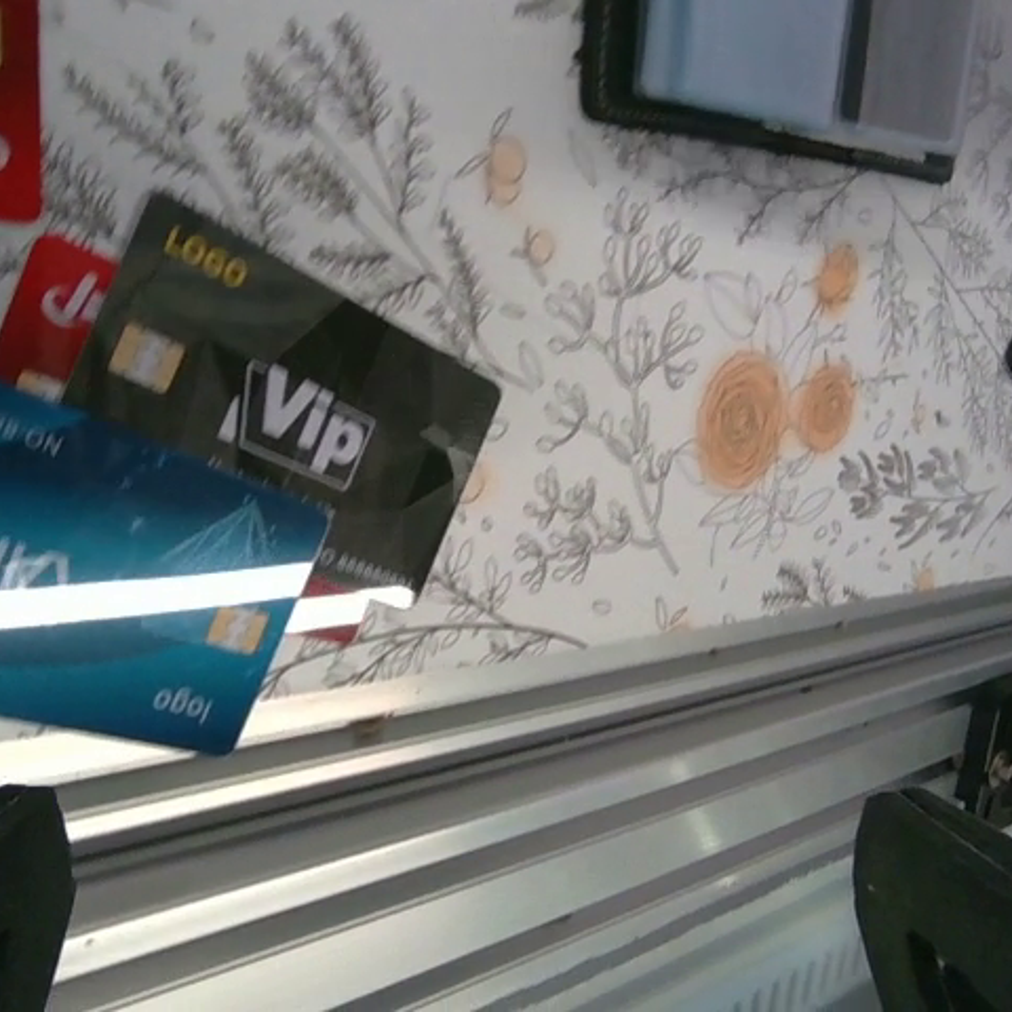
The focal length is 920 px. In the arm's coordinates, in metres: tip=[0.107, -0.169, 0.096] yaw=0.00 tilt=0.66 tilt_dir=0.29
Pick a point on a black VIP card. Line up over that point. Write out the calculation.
Black VIP card: pixel (277, 414)
Going straight down, the gripper lands at: (167, 591)
Error right in the picture ≈ 0.025 m
Error up in the picture ≈ 0.030 m
Picture right, in the arm's axes = (cos(yaw), sin(yaw)) = (cos(0.00), sin(0.00)) = (1.000, 0.000)
Picture up, in the arm's axes = (-sin(yaw), cos(yaw)) = (0.000, 1.000)
Move = error right × picture right + error up × picture up = 0.025 × (1.000, 0.000) + 0.030 × (0.000, 1.000) = (0.025, 0.030) m
Goal = tip + move = (0.107, -0.169) + (0.025, 0.030) = (0.132, -0.139) m
Length of the move = √(0.025² + 0.030²) = 0.039 m
Lined up before the move (within 0.02 m)? 0.039 ≥ 0.02, so no
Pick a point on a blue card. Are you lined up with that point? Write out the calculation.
Blue card: pixel (26, 549)
Going straight down, the gripper lands at: (167, 591)
Error right in the picture ≈ -0.022 m
Error up in the picture ≈ 0.013 m
Picture right, in the arm's axes = (cos(yaw), sin(yaw)) = (cos(0.00), sin(0.00)) = (1.000, 0.000)
Picture up, in the arm's axes = (-sin(yaw), cos(yaw)) = (0.000, 1.000)
Move = error right × picture right + error up × picture up = -0.022 × (1.000, 0.000) + 0.013 × (0.000, 1.000) = (-0.022, 0.013) m
Goal = tip + move = (0.107, -0.169) + (-0.022, 0.013) = (0.085, -0.156) m
Length of the move = √((-0.022)² + 0.013²) = 0.026 m
Lined up (within 0.02 m)? 0.026 ≥ 0.02, so no
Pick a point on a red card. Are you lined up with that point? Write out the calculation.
Red card: pixel (43, 296)
Going straight down, the gripper lands at: (167, 591)
Error right in the picture ≈ -0.015 m
Error up in the picture ≈ 0.054 m
Picture right, in the arm's axes = (cos(yaw), sin(yaw)) = (cos(0.00), sin(0.00)) = (1.000, 0.000)
Picture up, in the arm's axes = (-sin(yaw), cos(yaw)) = (0.000, 1.000)
Move = error right × picture right + error up × picture up = -0.015 × (1.000, 0.000) + 0.054 × (0.000, 1.000) = (-0.015, 0.054) m
Goal = tip + move = (0.107, -0.169) + (-0.015, 0.054) = (0.092, -0.115) m
Length of the move = √((-0.015)² + 0.054²) = 0.056 m
Lined up (within 0.02 m)? 0.056 ≥ 0.02, so no
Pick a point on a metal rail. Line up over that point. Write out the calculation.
Metal rail: pixel (563, 781)
Going straight down, the gripper lands at: (167, 591)
Error right in the picture ≈ 0.101 m
Error up in the picture ≈ -0.077 m
Picture right, in the arm's axes = (cos(yaw), sin(yaw)) = (cos(0.00), sin(0.00)) = (1.000, 0.000)
Picture up, in the arm's axes = (-sin(yaw), cos(yaw)) = (0.000, 1.000)
Move = error right × picture right + error up × picture up = 0.101 × (1.000, 0.000) + (-0.077) × (0.000, 1.000) = (0.101, -0.077) m
Goal = tip + move = (0.107, -0.169) + (0.101, -0.077) = (0.208, -0.246) m
Length of the move = √(0.101² + (-0.077)²) = 0.127 m
Lined up before the move (within 0.02 m)? 0.127 ≥ 0.02, so no
